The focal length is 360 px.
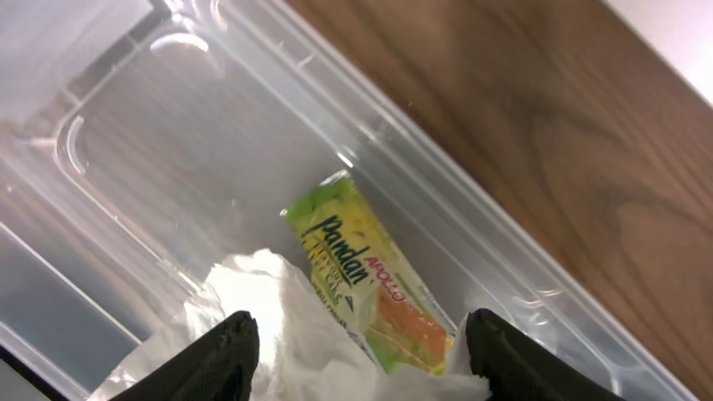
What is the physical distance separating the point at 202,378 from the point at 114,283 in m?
0.181

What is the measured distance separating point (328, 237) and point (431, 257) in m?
0.077

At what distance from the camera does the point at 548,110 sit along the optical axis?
0.243 meters

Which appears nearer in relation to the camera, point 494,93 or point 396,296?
point 396,296

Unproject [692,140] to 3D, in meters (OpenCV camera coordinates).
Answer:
(0.236, -0.043, 0.254)

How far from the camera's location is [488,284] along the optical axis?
0.762 ft

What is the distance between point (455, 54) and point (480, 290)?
0.508ft

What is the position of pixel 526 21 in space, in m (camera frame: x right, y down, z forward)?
(0.114, -0.122, 0.244)

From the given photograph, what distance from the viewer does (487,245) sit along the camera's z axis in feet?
0.767

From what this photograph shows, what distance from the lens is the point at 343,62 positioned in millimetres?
228

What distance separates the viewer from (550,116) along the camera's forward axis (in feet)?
0.797

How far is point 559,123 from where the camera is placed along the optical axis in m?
0.243

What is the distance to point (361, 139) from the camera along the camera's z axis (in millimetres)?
227

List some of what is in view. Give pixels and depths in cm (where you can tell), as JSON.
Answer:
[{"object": "crumpled white napkin", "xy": [279, 323]}, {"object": "yellow-orange snack wrapper", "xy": [373, 283], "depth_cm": 18.3}, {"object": "clear tub", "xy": [167, 145]}]

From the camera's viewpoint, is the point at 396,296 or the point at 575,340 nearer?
the point at 396,296

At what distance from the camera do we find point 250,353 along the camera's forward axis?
3.82 inches

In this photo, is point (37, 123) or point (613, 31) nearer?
point (37, 123)

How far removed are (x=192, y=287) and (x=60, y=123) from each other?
0.122 m
